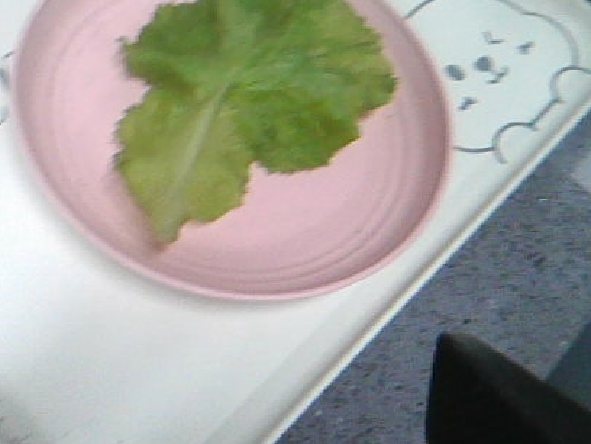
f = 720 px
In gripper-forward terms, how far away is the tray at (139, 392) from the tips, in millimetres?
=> 135 millimetres
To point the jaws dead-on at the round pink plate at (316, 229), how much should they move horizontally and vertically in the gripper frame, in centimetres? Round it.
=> Right 5 centimetres, down 6 centimetres
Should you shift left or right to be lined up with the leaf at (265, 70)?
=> Right
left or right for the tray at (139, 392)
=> Left
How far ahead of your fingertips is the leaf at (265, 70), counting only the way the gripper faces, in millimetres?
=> 226 millimetres
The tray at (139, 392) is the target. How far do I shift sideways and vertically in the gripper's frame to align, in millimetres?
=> Left 23 millimetres, down 98 millimetres
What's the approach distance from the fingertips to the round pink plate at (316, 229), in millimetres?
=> 196 millimetres
